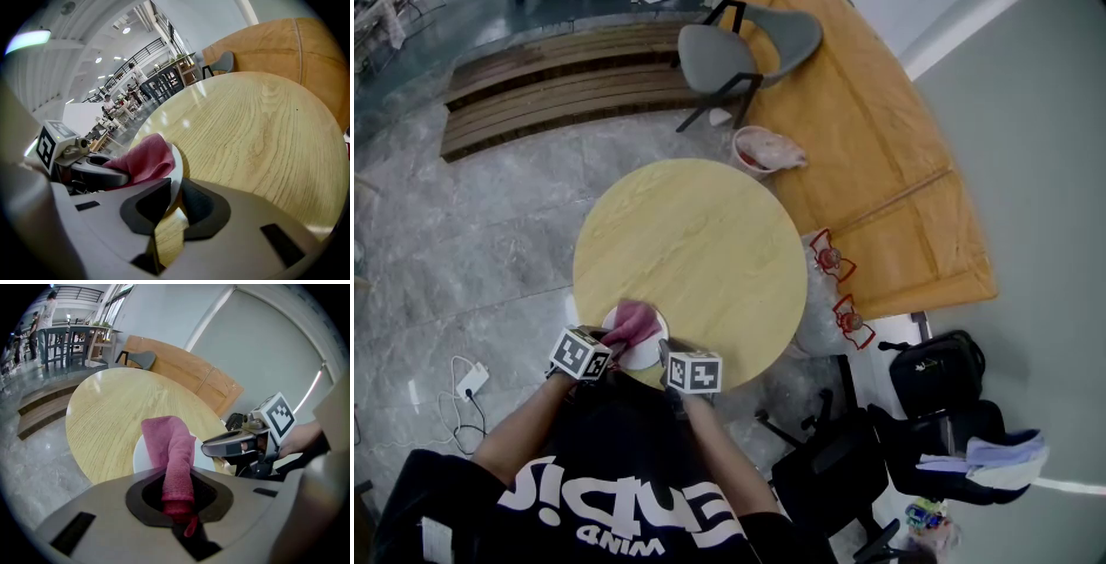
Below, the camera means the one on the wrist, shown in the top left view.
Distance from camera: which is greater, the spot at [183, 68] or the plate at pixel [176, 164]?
the spot at [183, 68]
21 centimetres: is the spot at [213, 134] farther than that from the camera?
no
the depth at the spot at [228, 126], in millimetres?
128 millimetres
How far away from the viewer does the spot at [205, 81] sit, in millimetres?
343 millimetres
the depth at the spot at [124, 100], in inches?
115.1 inches
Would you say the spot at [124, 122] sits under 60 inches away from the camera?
no
